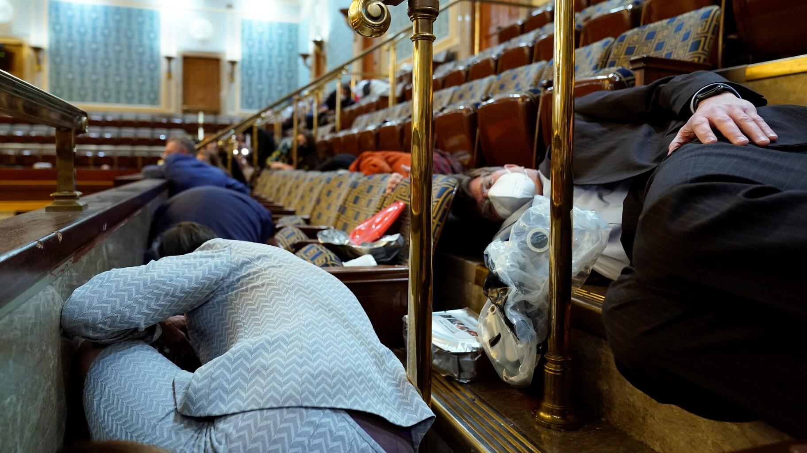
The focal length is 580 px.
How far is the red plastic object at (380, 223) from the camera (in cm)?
181.7
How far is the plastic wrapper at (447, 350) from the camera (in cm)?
121.4
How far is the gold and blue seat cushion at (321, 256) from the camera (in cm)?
164.0
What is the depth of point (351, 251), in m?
1.659
